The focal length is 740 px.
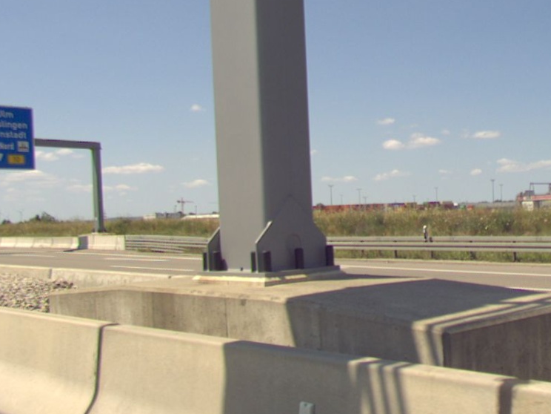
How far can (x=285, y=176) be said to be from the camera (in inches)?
229

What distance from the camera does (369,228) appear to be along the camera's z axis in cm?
3575

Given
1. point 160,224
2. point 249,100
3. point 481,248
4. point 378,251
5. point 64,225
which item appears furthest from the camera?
point 64,225

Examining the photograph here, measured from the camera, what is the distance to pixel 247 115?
19.0 ft

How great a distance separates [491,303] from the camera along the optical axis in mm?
4260

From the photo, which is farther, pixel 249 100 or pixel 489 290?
pixel 249 100

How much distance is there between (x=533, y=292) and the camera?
478cm

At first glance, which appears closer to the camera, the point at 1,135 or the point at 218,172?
the point at 218,172

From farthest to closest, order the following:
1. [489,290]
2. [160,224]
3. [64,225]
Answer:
[64,225]
[160,224]
[489,290]

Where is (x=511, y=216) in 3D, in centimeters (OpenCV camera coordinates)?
(945, 36, 2859)

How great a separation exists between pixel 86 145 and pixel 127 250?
1221cm

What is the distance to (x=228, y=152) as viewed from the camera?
599 centimetres

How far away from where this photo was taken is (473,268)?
25.0 m

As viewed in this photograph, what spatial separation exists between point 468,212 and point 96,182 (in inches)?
1371

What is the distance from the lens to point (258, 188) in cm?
569

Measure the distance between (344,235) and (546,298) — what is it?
106 feet

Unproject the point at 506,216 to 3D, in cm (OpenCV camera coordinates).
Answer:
(930, 36, 2869)

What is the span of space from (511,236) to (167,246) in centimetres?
2268

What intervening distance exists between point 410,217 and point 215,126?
28591 mm

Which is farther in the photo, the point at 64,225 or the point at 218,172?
the point at 64,225

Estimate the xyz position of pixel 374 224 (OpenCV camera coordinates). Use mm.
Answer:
(4818, 812, 35530)

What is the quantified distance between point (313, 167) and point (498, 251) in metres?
21.0

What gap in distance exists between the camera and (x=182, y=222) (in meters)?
52.1
